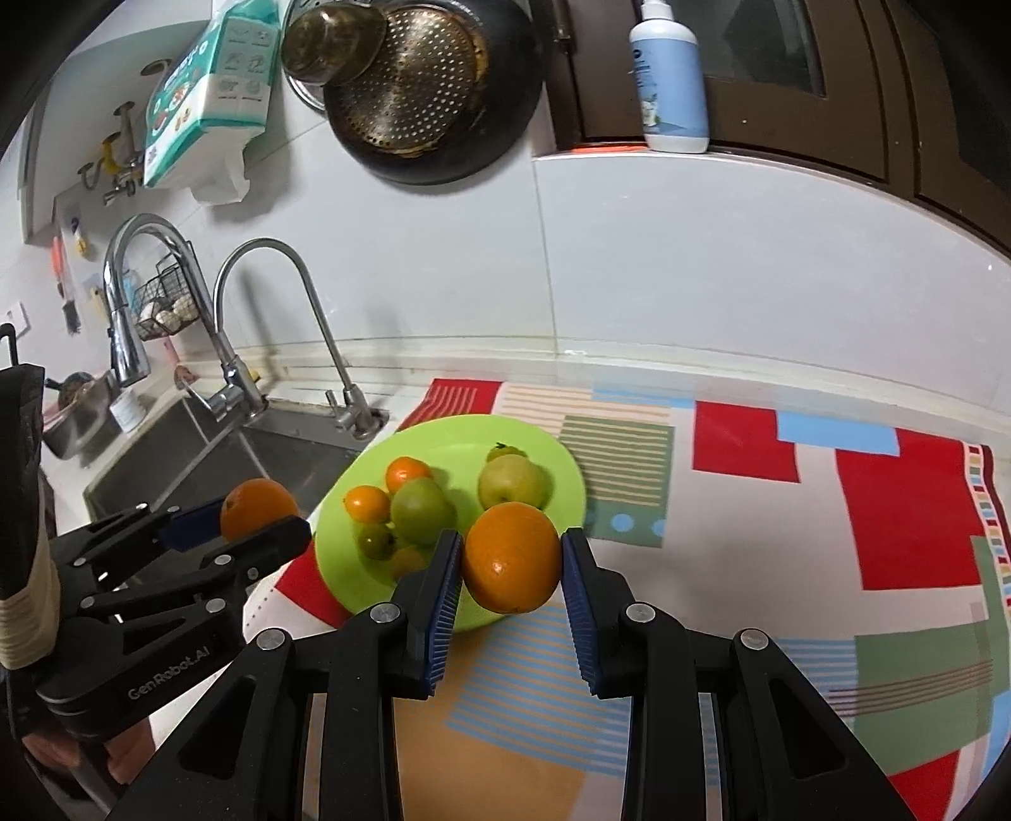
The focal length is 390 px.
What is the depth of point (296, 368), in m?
0.568
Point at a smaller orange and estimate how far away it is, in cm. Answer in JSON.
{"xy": [405, 468], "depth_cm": 30.3}
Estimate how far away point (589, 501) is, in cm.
30.0
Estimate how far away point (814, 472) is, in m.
0.272
